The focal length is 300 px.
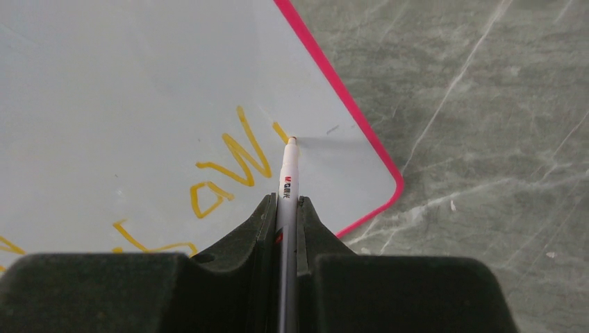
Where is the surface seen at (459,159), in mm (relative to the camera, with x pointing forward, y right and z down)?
(257, 137, -5)

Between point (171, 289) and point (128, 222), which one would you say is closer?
point (171, 289)

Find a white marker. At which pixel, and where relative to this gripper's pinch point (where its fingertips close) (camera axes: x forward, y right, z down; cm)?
(288,173), offset (0.0, 0.0, -1.4)

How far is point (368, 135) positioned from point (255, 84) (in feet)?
0.270

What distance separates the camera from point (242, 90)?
158 millimetres

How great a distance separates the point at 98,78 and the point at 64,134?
0.044 m

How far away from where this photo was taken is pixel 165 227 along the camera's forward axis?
219 mm

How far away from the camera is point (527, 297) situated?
23.4 centimetres

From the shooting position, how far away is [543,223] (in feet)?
0.771

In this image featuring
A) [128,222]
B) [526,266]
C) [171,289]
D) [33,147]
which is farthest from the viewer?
[526,266]

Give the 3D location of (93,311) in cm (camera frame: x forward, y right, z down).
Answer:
(3.1, -2.1, 1.5)

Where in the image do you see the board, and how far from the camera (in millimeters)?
(139, 69), 143 millimeters

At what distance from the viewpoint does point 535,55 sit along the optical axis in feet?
0.805

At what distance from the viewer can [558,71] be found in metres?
0.240

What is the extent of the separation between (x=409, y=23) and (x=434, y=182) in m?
0.148

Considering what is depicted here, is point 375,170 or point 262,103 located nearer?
point 262,103

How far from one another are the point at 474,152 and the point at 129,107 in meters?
0.257

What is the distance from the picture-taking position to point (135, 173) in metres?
0.184

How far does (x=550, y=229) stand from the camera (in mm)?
233
